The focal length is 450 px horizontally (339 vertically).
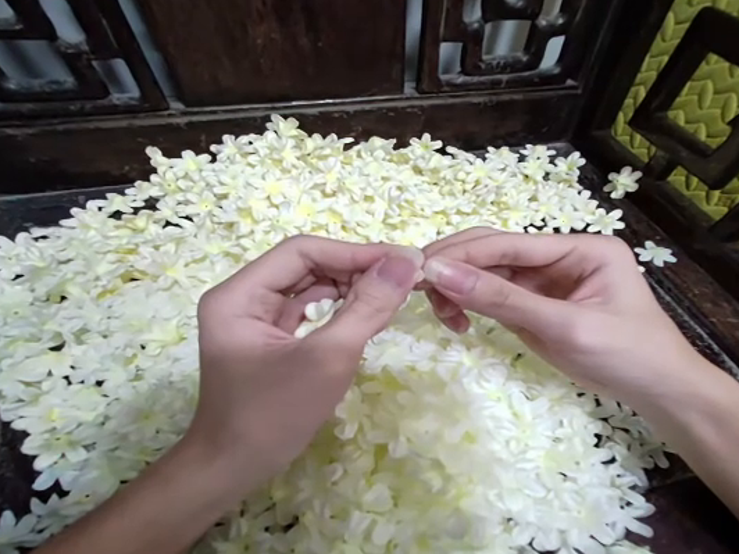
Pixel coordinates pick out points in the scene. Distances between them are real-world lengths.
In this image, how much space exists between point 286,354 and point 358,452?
0.280 feet

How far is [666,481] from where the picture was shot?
23.1 cm

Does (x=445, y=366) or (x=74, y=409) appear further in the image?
(x=74, y=409)

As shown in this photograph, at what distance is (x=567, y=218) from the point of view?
38.8 cm

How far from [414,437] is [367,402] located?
37mm

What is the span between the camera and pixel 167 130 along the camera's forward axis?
1.304 ft

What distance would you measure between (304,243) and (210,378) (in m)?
0.073

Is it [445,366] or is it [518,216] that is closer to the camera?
[445,366]

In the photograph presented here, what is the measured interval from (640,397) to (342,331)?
0.132m

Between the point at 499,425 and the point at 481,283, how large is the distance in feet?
0.310

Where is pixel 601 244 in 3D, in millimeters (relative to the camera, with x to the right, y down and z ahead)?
(93, -17, 175)

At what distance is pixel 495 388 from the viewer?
211 mm

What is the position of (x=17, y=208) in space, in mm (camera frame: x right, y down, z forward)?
(-290, -72, 410)

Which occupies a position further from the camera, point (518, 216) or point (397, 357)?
point (518, 216)

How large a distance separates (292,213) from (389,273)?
17.3cm

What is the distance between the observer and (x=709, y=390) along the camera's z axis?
16.3 cm

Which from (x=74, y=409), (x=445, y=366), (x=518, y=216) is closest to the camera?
(x=445, y=366)

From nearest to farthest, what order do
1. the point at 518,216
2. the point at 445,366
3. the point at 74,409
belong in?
the point at 445,366 < the point at 74,409 < the point at 518,216

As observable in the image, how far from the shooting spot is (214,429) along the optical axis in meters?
0.154

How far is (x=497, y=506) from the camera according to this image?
174mm

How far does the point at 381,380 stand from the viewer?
22.0 cm

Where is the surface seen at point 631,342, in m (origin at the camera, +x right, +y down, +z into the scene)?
(0.096, 0.032, 0.154)

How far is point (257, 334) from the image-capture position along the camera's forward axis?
161mm
